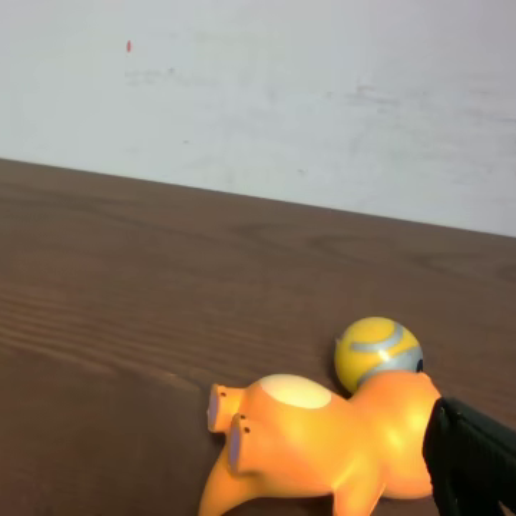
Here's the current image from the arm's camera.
[request] Which direction, right or left, would a camera pan that heads toward the yellow ball?
[reply] Right
[request] Which side of the frame should the arm head for if it wants to avoid the yellow ball: right or left?
[reply] Left
[request] To separate the orange toy animal from the gripper, is it good advice to move the orange toy animal toward the camera image's left?
[reply] No
